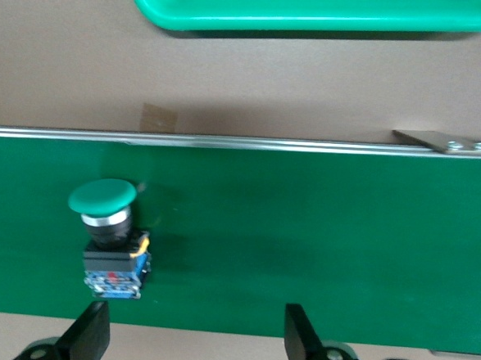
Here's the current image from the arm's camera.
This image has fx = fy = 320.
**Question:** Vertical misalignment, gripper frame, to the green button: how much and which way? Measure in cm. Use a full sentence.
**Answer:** According to the wrist camera, the green button sits relative to the claw's center line at 5.6 cm up.

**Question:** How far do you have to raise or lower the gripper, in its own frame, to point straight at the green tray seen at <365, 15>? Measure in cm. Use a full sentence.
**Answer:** To bring the jaws onto the green tray seen at <365, 15> vertically in the wrist view, the gripper should travel 17.0 cm up.

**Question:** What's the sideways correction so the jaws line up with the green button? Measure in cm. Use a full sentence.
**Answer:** The horizontal offset in the image from the tool tip to the green button is 6.0 cm left.

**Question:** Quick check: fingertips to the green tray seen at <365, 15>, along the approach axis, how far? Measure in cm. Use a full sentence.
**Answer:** Only counting the approach direction, the green tray seen at <365, 15> is forward of the fingertip plane by 5.5 cm.

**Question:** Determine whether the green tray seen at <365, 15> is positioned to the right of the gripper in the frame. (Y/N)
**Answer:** Y

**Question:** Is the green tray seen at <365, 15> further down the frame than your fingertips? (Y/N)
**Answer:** N.

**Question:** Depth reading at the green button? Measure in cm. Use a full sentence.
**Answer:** Seen from the camera, the green button lies at a depth of 18.6 cm.

